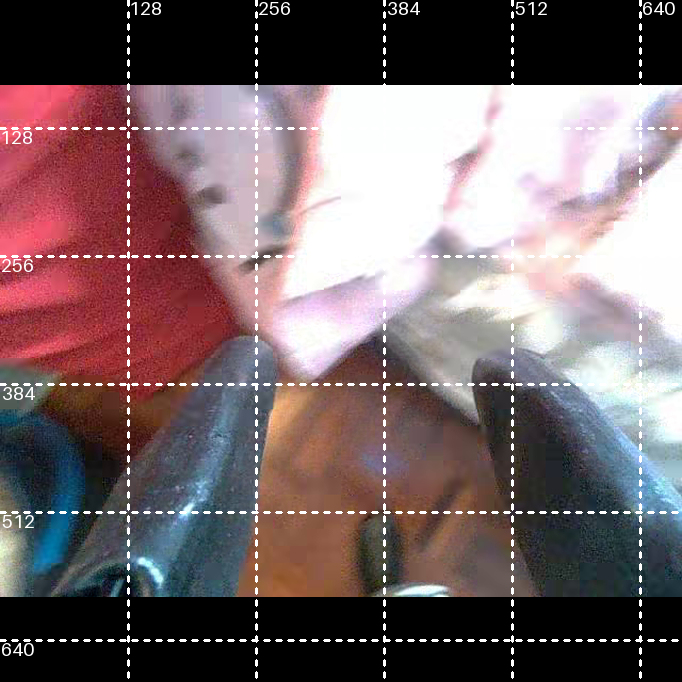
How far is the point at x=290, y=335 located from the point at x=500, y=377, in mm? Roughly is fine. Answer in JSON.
{"result_mm": 211}
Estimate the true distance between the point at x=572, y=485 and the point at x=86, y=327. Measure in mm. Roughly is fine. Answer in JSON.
{"result_mm": 468}
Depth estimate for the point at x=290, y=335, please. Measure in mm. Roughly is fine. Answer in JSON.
{"result_mm": 289}
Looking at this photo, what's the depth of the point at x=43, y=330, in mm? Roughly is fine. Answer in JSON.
{"result_mm": 394}
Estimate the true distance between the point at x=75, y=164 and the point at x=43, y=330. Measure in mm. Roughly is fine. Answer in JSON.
{"result_mm": 164}
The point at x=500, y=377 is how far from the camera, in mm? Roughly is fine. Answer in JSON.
{"result_mm": 90}
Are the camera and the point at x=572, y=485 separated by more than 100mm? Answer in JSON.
{"result": false}
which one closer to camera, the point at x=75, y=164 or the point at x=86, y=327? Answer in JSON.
{"result": "point at x=75, y=164"}
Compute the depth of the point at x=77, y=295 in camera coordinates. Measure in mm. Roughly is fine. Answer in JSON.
{"result_mm": 393}
